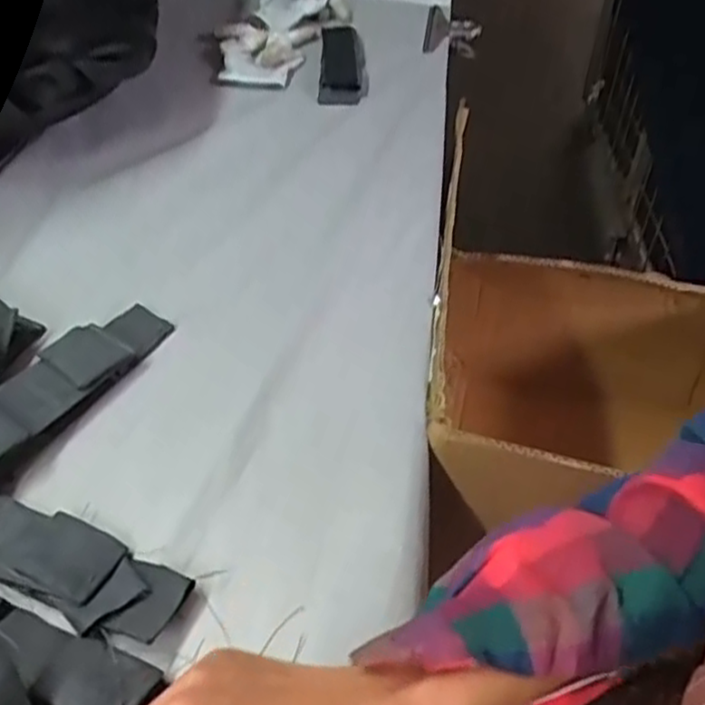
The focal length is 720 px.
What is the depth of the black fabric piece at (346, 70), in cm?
84.0
